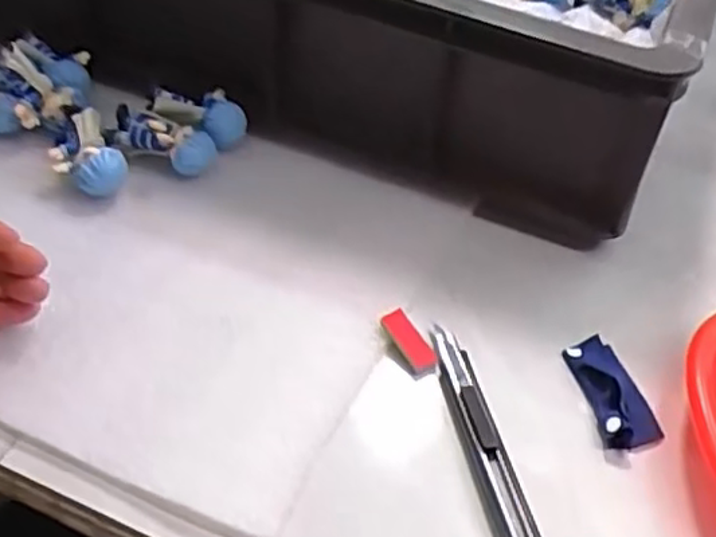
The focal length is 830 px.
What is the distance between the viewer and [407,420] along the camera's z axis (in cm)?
39.5

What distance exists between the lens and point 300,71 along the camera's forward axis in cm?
48.2

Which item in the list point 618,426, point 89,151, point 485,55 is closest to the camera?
point 618,426

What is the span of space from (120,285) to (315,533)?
0.17m

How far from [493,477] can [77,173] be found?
0.28m

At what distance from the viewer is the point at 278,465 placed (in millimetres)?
369

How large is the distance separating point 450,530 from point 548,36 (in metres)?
0.24

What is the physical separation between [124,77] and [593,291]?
1.065 ft

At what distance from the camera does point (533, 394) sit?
1.329 ft

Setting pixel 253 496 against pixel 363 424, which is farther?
pixel 363 424

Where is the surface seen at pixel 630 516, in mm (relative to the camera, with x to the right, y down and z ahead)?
(120, 110, 363)

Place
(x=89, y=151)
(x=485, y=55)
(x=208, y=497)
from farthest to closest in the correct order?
(x=89, y=151)
(x=485, y=55)
(x=208, y=497)

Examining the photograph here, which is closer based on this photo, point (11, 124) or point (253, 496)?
point (253, 496)

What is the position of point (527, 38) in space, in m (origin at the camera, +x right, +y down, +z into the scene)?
(0.085, -0.115, 0.413)

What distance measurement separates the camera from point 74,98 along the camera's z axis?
1.669 ft

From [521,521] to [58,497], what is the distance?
19.7 centimetres

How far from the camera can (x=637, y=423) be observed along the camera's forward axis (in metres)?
0.39

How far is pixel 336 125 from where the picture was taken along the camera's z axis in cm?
50.1

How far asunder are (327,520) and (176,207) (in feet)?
0.69

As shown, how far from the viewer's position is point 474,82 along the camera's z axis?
0.44 meters

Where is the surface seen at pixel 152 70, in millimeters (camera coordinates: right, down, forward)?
(-130, -125, 533)

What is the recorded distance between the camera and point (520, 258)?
18.89 inches

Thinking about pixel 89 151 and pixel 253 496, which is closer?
pixel 253 496
